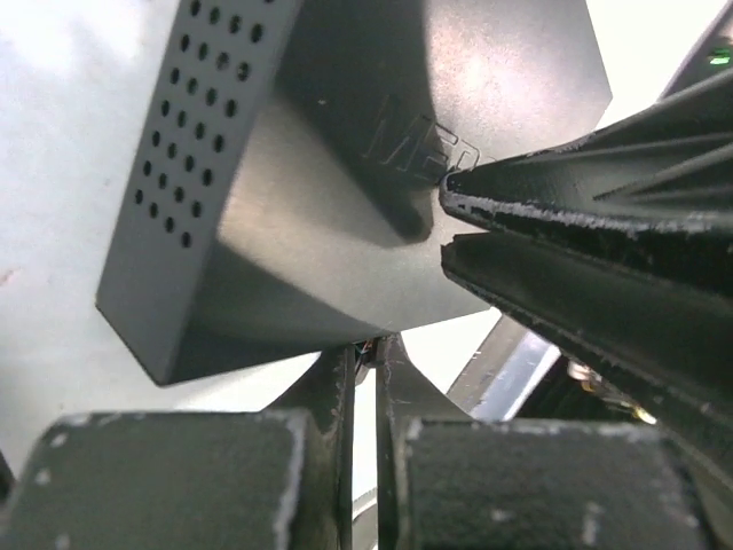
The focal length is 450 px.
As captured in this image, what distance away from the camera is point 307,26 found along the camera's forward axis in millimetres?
57

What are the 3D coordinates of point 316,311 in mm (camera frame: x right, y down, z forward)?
(-11, 7, 93)

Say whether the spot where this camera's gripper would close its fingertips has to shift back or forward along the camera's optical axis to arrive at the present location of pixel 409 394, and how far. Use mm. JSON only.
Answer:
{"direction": "back", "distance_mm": 63}

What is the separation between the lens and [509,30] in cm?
8.8

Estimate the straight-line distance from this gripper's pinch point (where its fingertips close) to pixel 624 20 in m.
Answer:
0.18

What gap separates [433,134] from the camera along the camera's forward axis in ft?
0.29

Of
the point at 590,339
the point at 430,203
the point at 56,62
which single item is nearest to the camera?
the point at 56,62

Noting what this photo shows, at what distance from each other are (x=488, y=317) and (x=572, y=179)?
9.18 inches

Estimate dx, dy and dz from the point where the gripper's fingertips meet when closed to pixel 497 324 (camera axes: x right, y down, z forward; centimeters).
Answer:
(9.8, 1.7, 18.7)

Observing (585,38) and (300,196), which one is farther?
(585,38)

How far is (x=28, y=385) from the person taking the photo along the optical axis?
3.10 inches

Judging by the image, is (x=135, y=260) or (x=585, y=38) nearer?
(x=135, y=260)

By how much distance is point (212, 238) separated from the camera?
0.07 meters

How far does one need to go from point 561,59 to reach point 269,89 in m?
0.09

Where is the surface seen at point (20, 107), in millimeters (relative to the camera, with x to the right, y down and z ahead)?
(-45, -22, 57)

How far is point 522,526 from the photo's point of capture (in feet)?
0.10

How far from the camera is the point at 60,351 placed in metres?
0.08

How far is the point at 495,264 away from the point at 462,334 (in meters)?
0.19

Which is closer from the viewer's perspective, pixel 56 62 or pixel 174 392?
pixel 56 62

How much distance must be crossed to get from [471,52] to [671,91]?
353 millimetres

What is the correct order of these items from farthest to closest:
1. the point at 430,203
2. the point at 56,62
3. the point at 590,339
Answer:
1. the point at 430,203
2. the point at 590,339
3. the point at 56,62

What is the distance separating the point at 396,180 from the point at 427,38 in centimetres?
2.6

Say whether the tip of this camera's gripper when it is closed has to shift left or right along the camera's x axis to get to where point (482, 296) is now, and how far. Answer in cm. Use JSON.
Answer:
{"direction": "right", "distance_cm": 2.8}

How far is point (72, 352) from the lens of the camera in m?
0.08

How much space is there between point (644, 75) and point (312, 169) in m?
0.28

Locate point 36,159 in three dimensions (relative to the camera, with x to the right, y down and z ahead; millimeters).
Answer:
(-46, -16, 61)

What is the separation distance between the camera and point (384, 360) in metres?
0.11
